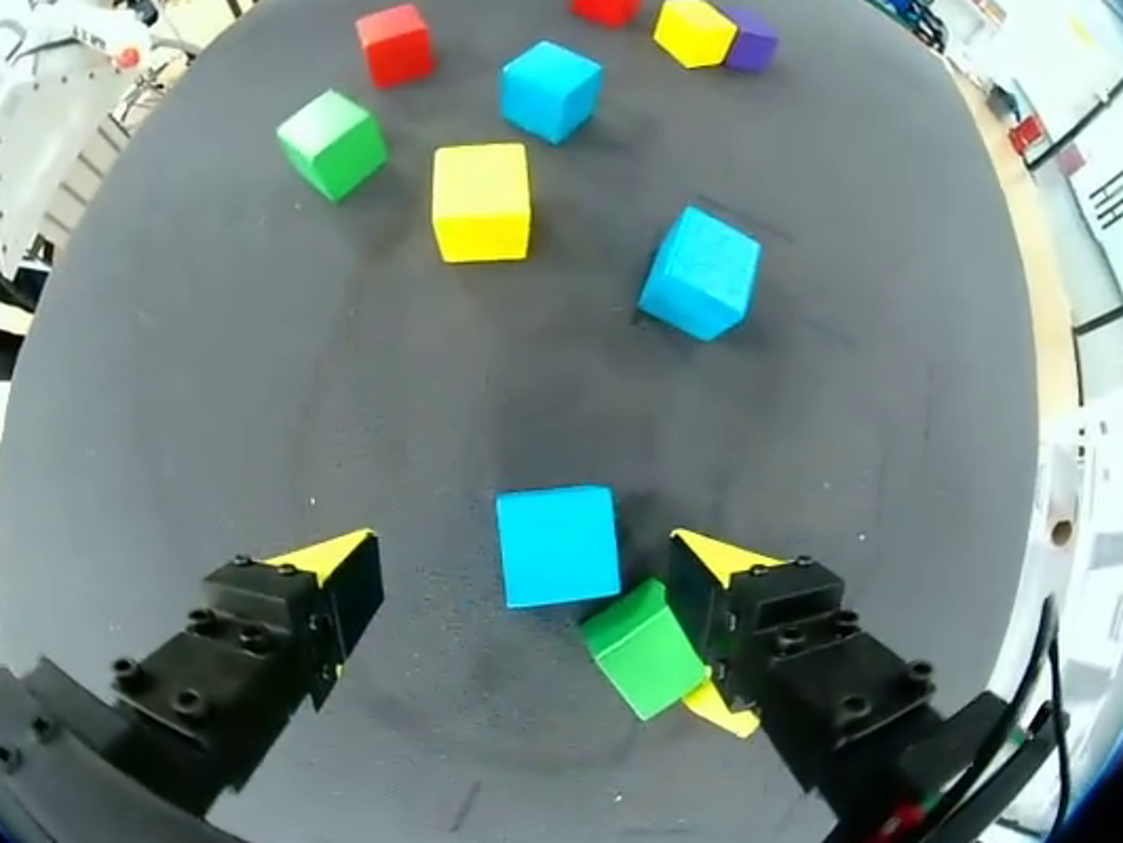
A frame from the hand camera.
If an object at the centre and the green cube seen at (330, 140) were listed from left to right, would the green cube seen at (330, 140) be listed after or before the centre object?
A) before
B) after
A
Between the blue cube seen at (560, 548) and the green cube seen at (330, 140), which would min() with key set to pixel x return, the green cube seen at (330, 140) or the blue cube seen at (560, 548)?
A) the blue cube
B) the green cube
B
